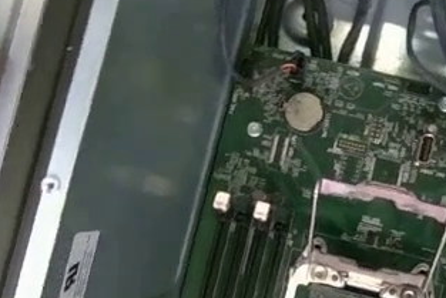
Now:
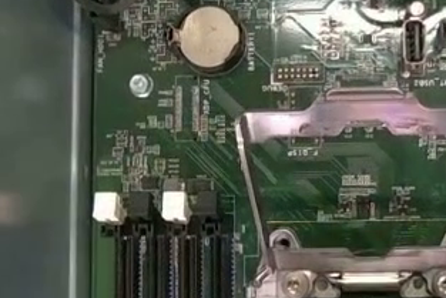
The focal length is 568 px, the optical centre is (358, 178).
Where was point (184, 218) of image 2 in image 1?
[265, 219]
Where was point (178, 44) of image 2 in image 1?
[284, 112]
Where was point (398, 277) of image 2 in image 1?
[381, 285]
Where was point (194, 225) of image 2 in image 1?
[267, 224]
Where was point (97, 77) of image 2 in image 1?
[228, 116]
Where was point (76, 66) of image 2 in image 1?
[219, 108]
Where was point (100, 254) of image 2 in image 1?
[204, 225]
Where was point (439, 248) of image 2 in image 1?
[409, 274]
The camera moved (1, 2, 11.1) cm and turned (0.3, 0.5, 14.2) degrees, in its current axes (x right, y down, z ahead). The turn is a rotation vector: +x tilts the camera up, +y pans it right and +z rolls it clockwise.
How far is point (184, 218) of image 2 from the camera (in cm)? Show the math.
Same point in image 1: (265, 219)
Lens distortion: small
Without the rotation = (265, 219) rotated by (-0.3, -0.5, -14.2) degrees = (273, 244)
Parallax in x = 273 − 184 = 89 px
Pixels from centre = 273 − 358 = -85 px
Depth = (focal length × move right − pixels from centre × move ahead) ÷ parallax = (568 × 1 − (-85) × 11.1) ÷ 89 = (568 − (-943.5)) ÷ 89 = 1511.5 ÷ 89 = 17.0 cm
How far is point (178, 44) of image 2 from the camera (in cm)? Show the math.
Same point in image 1: (284, 112)
Lens distortion: small
Without the rotation = (284, 112) rotated by (-0.3, -0.5, -14.2) degrees = (265, 136)
Parallax in y = 136 − 44 = 92 px
Pixels from centre = 136 − 178 = -42 px
Depth = (focal length × move down − pixels from centre × move ahead) ÷ parallax = (568 × 2 − (-42) × 11.1) ÷ 92 = (1136 − (-466.2)) ÷ 92 = 1602.2 ÷ 92 = 17.4 cm
